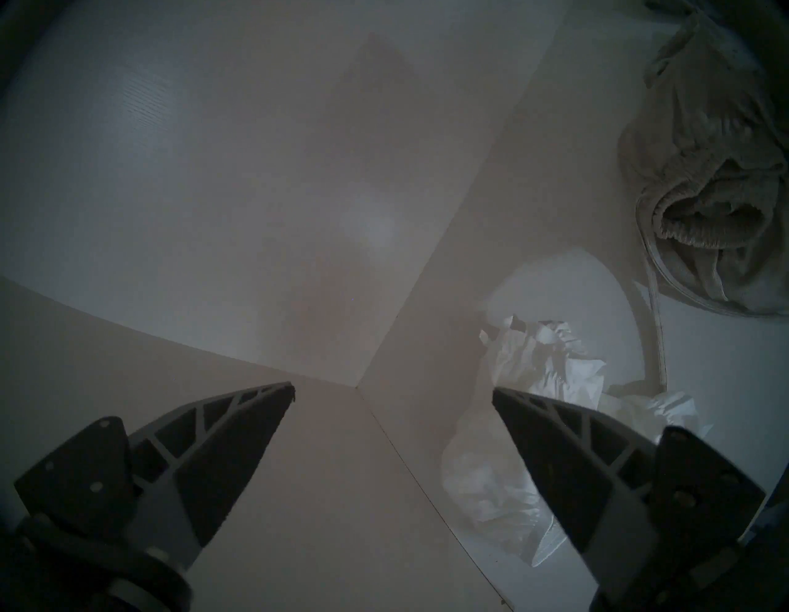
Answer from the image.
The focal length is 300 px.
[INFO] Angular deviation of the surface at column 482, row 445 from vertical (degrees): 83
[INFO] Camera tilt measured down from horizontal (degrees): 36
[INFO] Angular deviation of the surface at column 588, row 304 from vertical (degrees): 90
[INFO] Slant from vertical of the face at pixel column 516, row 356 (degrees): 74
